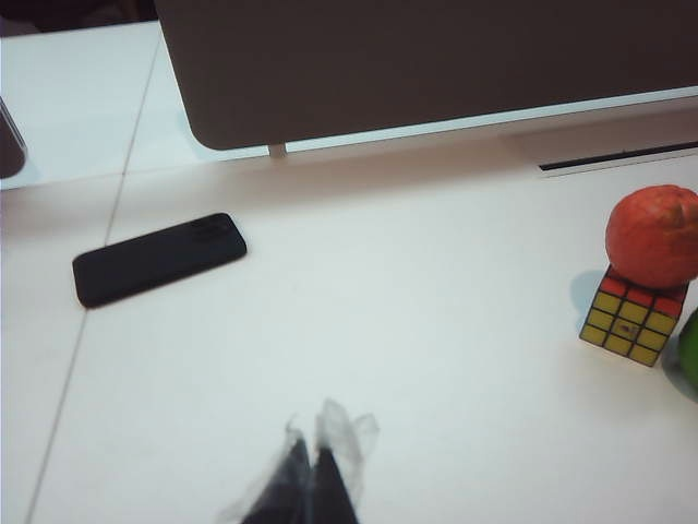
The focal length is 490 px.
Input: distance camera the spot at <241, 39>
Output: 55 cm from the camera.
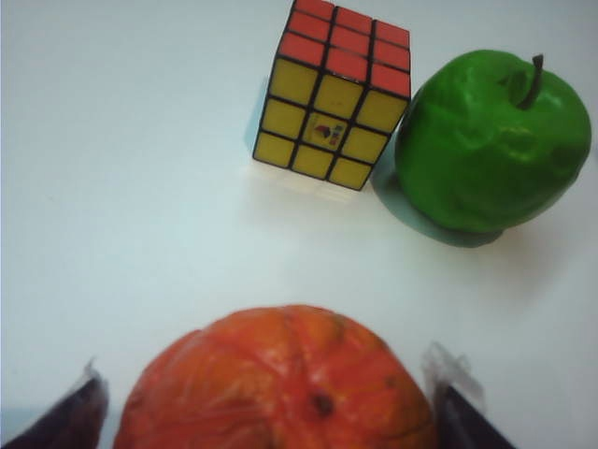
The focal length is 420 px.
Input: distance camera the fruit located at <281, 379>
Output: 9 cm from the camera.
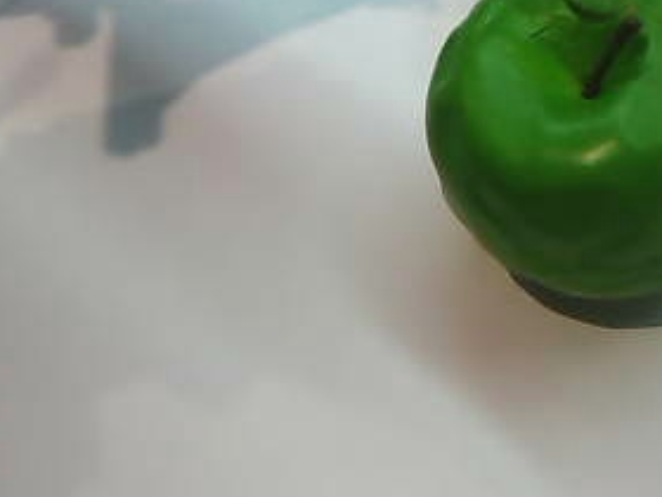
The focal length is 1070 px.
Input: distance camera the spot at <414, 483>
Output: 27 cm from the camera.
